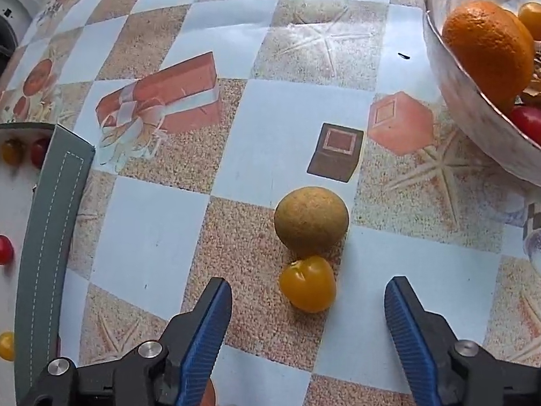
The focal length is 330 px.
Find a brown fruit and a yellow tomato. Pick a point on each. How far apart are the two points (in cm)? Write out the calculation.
Brown fruit: pixel (310, 218), depth ≈ 11.5 cm
Yellow tomato: pixel (307, 281), depth ≈ 11.4 cm
Offset across the image ≈ 2.2 cm
Depth offset = 11.5 - 11.4 = 0.1 cm
Straight-line distance = √(offset across the image² + depth offset²) = √(2.2² + 0.1²) = 2.2 cm
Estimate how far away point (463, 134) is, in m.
0.13
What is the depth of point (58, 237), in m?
0.15
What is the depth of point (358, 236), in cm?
13.3
